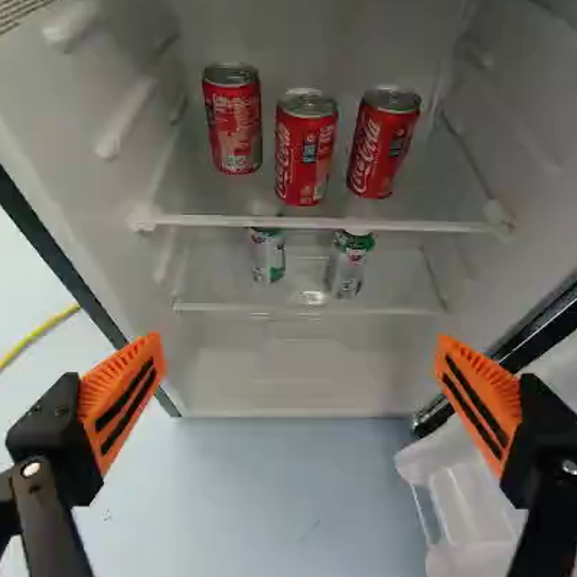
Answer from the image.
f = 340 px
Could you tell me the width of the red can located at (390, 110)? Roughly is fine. Around 6 centimetres, I'd say.
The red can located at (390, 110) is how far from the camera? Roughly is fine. The camera is 31 centimetres from the red can located at (390, 110).
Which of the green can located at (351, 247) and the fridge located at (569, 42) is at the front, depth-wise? The fridge sits closer.
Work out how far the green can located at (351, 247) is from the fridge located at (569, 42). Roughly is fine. Roughly 28 centimetres.
